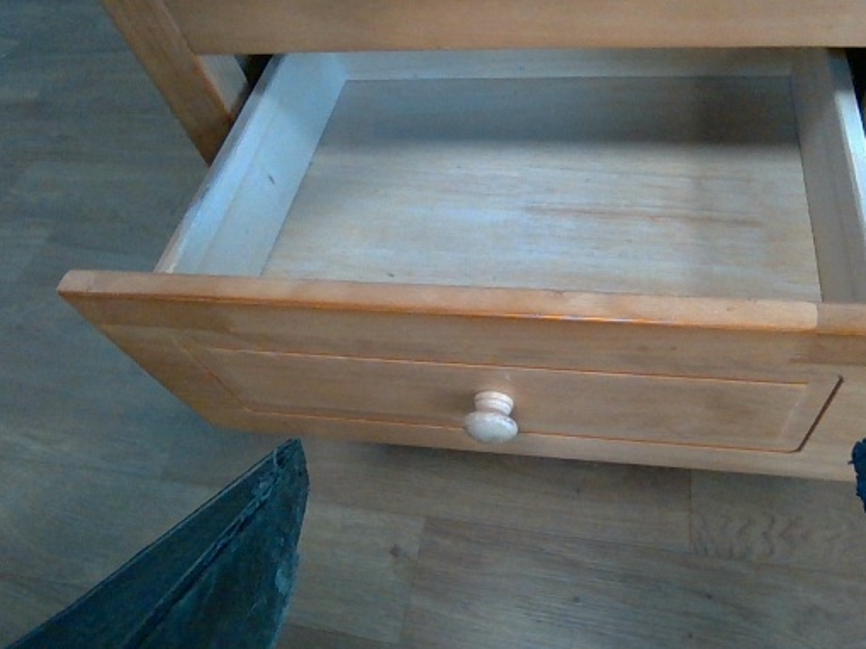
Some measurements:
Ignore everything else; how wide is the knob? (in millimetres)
Roughly 20 millimetres.
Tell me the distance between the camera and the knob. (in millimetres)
Roughly 303 millimetres.
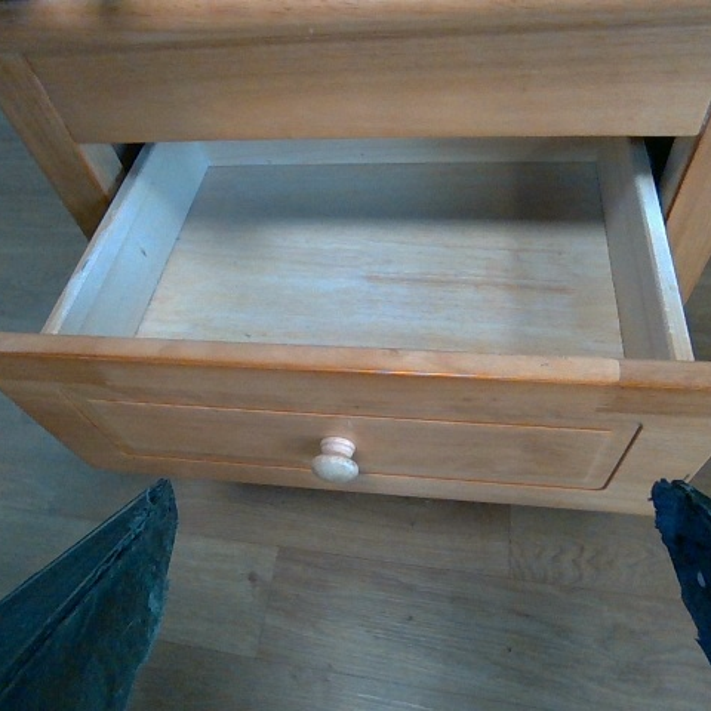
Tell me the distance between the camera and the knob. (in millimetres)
Roughly 303 millimetres.
